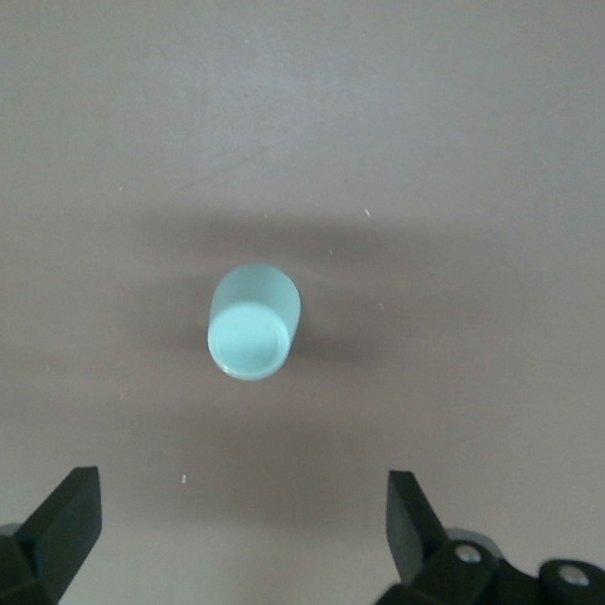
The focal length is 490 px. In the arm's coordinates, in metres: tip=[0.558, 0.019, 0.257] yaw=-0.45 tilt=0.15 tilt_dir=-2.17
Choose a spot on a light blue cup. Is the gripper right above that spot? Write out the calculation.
Light blue cup: at (256, 299)
Going straight down, the gripper lands at: (267, 325)
Offset right in the picture ≈ -0.008 m
Offset up in the picture ≈ 0.015 m
Picture right, in the arm's axes = (cos(yaw), sin(yaw)) = (cos(-0.45), sin(-0.45)) = (0.900, -0.435)
Picture up, in the arm's axes = (-sin(yaw), cos(yaw)) = (0.435, 0.900)
Move = offset right · picture right + offset up · picture up = -0.008 · (0.900, -0.435) + 0.015 · (0.435, 0.900) = (-0.001, 0.017) m
New position = tip + move = (0.558, 0.019) + (-0.001, 0.017) = (0.557, 0.036) m
Distance to move = √((-0.001)² + 0.017²) = 0.017 m
Lined up (within 0.02 m)? 0.017 < 0.02, so yes
